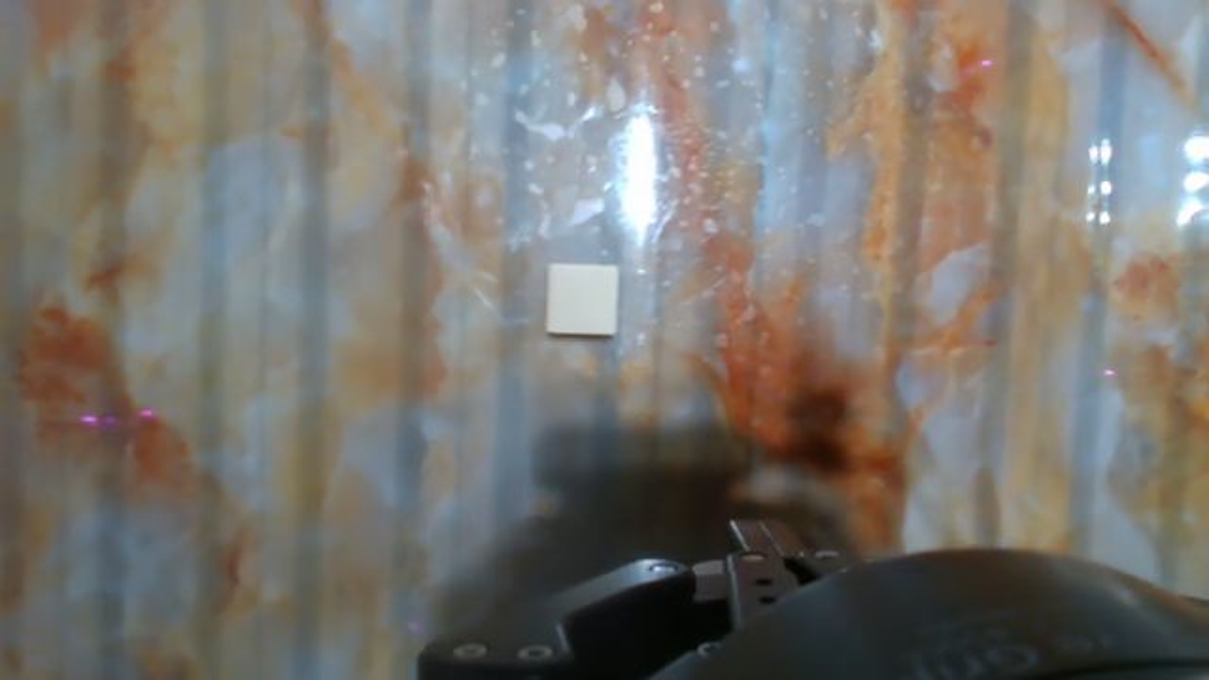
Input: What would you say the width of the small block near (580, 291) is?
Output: 29mm
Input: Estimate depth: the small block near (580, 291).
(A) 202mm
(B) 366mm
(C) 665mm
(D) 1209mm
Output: (B)
